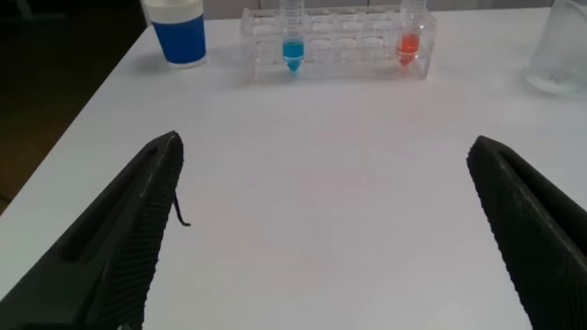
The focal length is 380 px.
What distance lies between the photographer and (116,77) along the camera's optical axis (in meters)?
0.516

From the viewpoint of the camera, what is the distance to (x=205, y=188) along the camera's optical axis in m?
0.348

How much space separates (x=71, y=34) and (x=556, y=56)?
288.5 centimetres

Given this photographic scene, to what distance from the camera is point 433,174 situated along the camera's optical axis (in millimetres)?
353

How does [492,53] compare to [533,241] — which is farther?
[492,53]

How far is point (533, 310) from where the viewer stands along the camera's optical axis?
0.276ft

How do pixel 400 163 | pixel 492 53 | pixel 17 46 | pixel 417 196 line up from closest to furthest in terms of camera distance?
1. pixel 417 196
2. pixel 400 163
3. pixel 492 53
4. pixel 17 46

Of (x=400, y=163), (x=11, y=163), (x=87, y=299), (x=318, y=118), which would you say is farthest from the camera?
(x=11, y=163)

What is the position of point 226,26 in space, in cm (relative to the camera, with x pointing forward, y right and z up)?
(64.6, -11.6, 24.2)

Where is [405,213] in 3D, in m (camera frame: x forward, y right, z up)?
(0.319, 0.095, -0.041)

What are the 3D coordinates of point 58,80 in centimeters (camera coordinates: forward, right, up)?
(207.0, -132.0, 47.6)

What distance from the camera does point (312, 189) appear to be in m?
0.344

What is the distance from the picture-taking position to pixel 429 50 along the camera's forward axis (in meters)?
0.465

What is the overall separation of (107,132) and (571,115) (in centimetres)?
52.1

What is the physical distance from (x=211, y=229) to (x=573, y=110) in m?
0.419

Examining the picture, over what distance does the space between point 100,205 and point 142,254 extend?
0.015m

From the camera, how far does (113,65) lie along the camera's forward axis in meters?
2.180

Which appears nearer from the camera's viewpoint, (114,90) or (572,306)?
(572,306)

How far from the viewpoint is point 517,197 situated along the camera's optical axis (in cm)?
9.1

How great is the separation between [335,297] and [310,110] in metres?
0.234

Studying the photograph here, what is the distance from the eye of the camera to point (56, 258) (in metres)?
0.073

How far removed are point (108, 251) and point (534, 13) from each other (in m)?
0.790

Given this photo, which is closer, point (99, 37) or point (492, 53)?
point (492, 53)
